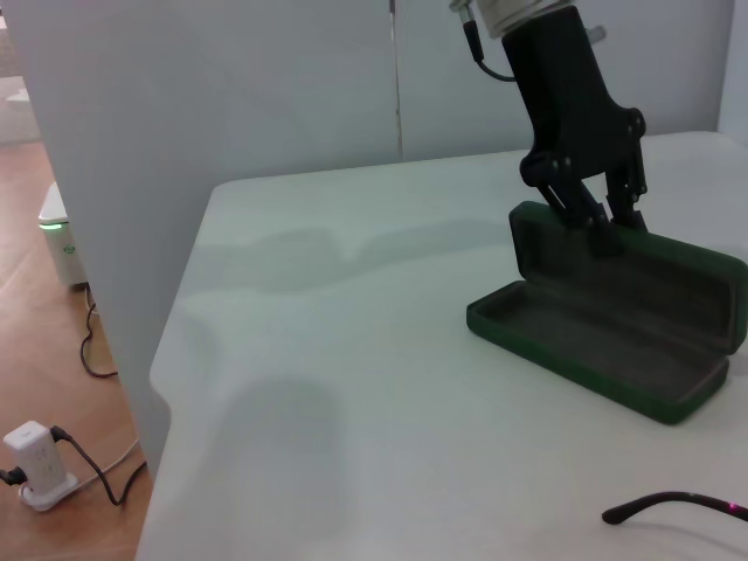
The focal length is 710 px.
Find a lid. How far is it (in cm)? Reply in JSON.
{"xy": [669, 286], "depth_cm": 46.9}
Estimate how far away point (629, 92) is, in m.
0.88
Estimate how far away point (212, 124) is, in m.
0.83
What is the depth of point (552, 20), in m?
0.44
